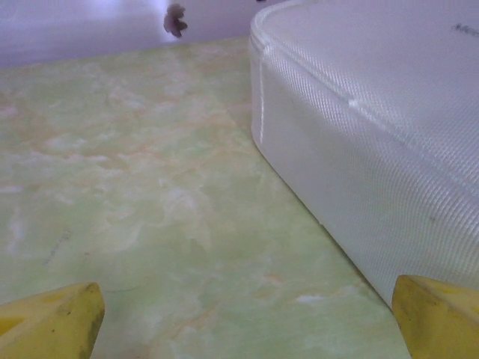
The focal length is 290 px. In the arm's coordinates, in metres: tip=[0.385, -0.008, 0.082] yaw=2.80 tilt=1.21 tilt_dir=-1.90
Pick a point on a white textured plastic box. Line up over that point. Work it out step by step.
White textured plastic box: at (374, 149)
Spot straight below the gripper: (255, 354)
Error right in the image: about 0.055 m
Error up in the image: about 0.052 m
Image right, in the arm's axes = (cos(yaw), sin(yaw)) = (cos(2.80), sin(2.80)) = (-0.942, 0.335)
Image up, in the arm's axes = (-sin(yaw), cos(yaw)) = (-0.335, -0.942)
Move = error right * image right + error up * image up = 0.055 * (-0.942, 0.335) + 0.052 * (-0.335, -0.942) = (-0.069, -0.031) m
Goal = tip + move = (0.385, -0.008) + (-0.069, -0.031) = (0.316, -0.039) m
Length of the move = sqrt((-0.069)^2 + (-0.031)^2) = 0.076 m
Lined up to begin with (within 0.02 m)? 0.076 >= 0.02, so no
